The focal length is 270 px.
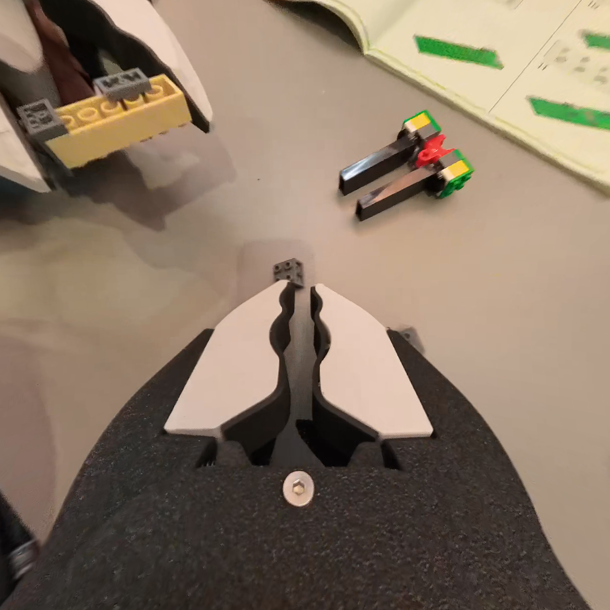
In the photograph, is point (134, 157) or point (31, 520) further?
point (134, 157)

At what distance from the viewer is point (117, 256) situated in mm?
169

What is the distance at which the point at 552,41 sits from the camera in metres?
0.202

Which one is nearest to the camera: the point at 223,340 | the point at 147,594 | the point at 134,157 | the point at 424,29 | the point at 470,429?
the point at 147,594

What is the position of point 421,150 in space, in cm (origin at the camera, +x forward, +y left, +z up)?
(17.3, -7.5, 10.0)

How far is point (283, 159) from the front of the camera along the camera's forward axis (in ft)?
0.606

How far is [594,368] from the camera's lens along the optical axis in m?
0.149

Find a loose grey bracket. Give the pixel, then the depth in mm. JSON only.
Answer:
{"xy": [288, 271], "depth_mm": 163}

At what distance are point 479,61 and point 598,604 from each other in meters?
0.328

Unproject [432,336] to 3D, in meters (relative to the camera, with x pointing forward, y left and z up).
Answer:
(0.155, -0.074, -0.018)

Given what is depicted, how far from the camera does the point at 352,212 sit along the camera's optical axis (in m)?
0.175

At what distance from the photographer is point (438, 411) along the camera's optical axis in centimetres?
6.8

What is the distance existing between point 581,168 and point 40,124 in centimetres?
28.1

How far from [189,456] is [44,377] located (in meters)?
0.160

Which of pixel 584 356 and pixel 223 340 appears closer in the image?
pixel 223 340

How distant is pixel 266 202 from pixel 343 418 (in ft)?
0.497

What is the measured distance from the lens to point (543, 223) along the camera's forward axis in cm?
17.0

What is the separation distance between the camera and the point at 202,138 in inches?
7.45
